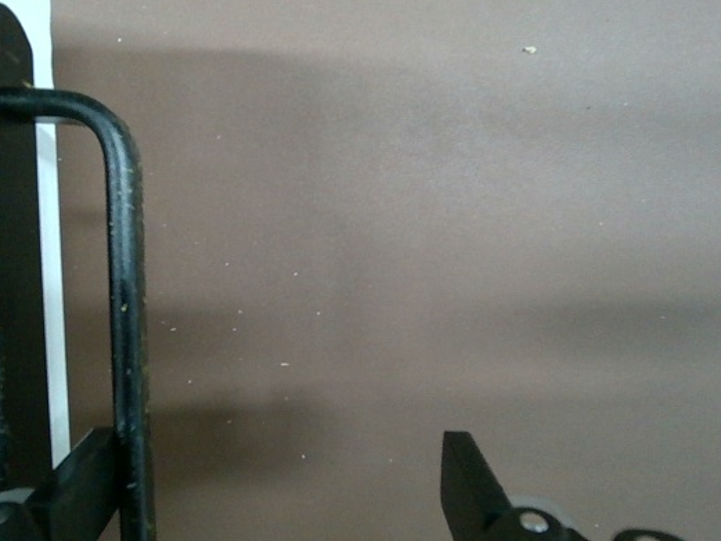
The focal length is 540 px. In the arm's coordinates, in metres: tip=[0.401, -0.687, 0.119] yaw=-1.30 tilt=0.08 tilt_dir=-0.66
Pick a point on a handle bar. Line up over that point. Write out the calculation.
Handle bar: at (123, 309)
Spot straight below the gripper: (284, 366)
Error right in the image ≈ -0.037 m
Error up in the image ≈ 0.052 m
Image right, in the arm's axes = (cos(yaw), sin(yaw)) = (cos(-1.30), sin(-1.30)) = (0.267, -0.964)
Image up, in the arm's axes = (-sin(yaw), cos(yaw)) = (0.964, 0.267)
Move = error right × image right + error up × image up = -0.037 × (0.267, -0.964) + 0.052 × (0.964, 0.267) = (0.040, 0.050) m
Target = tip + move = (0.401, -0.687) + (0.040, 0.050) = (0.441, -0.637) m
Distance to move = √(0.040² + 0.050²) = 0.064 m
Lined up already (within 0.02 m)? 0.064 ≥ 0.02, so no
